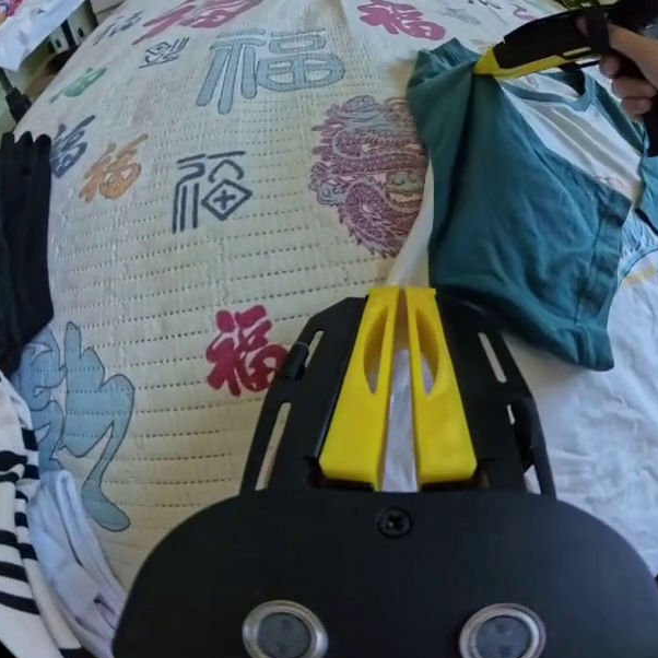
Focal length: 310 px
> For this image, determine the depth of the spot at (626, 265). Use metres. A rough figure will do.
About 0.23 m from the camera.
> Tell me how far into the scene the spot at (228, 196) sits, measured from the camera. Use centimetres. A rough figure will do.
Roughly 25 cm from the viewpoint.
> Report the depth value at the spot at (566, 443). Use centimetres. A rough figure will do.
Maybe 20 cm.
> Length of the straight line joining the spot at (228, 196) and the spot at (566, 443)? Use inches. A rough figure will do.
That's roughly 14 in.
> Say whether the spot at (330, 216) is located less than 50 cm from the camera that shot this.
Yep.
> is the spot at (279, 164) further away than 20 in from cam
Nope.
